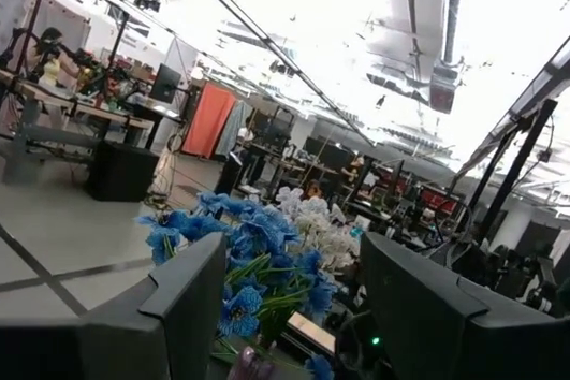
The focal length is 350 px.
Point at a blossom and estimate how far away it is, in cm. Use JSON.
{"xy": [237, 322], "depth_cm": 20.8}
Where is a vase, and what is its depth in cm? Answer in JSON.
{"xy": [254, 362], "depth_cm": 49.4}
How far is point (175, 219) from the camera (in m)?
0.265
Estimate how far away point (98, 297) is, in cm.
205.2
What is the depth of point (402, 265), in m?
0.079
